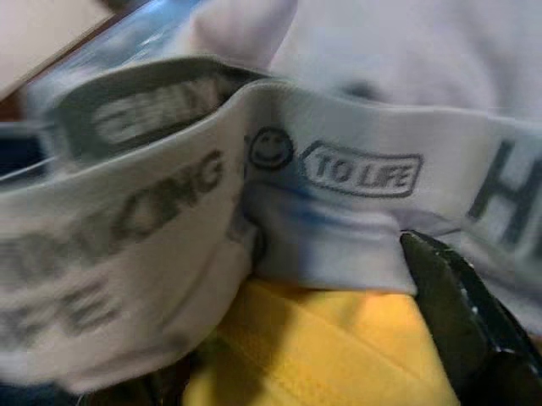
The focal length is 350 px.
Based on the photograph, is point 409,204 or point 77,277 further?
point 409,204

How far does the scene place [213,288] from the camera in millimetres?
74

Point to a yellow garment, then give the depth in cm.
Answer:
(339,354), 7.6 cm

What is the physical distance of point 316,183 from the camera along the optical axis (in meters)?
0.09

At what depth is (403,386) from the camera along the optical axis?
0.231ft

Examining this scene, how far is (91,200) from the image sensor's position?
5.6 centimetres

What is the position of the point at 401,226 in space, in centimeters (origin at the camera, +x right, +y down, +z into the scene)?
(3.7, 0.8, 9.9)

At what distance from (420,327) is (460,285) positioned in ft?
0.05

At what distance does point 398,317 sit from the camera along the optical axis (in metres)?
0.08

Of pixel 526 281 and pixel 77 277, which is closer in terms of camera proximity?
pixel 77 277

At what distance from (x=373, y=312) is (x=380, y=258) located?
0.048ft

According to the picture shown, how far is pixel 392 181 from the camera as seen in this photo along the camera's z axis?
0.314 ft

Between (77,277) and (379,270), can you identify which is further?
(379,270)

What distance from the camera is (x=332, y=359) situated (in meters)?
0.07

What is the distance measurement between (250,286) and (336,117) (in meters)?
0.05

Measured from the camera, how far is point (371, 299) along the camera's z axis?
0.09m

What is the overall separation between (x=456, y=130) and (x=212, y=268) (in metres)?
0.07

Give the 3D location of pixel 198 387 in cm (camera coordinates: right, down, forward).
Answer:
(-1.6, 4.1, 7.5)
